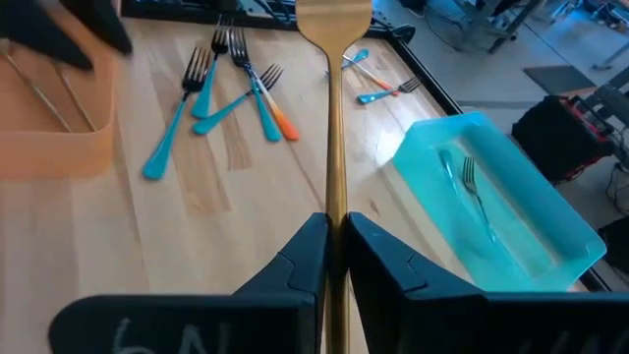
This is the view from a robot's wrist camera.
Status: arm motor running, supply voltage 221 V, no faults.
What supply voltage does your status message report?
221 V
I want the one farther from the camera, the point at (x=213, y=223) or the gold utensil located at (x=334, y=117).
point at (x=213, y=223)
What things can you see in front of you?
I can see forks with coloured handles, a gold utensil, a teal tray and an orange container on a wooden table.
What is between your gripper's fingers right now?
A gold utensil
For this photo, is the point at (x=479, y=55) or the point at (x=521, y=179) closer to the camera?
point at (x=521, y=179)
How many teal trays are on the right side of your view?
One
how far away is the gold utensil located at (x=334, y=117) from the point at (x=348, y=250)
Use inches. Digits only.
1.8
What's the camera's distance to the point at (x=348, y=250) (inches)? Digits only.
4.0
